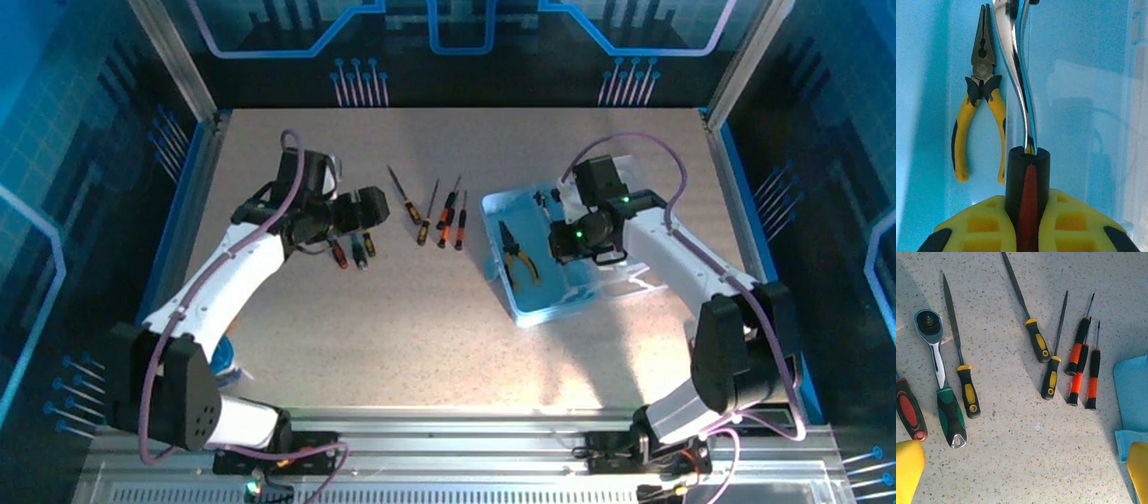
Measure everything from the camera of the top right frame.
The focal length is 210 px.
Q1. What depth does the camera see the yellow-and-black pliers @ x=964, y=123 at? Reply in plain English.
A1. Approximately 18.8 centimeters.

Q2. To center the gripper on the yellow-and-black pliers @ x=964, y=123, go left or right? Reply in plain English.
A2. Left.

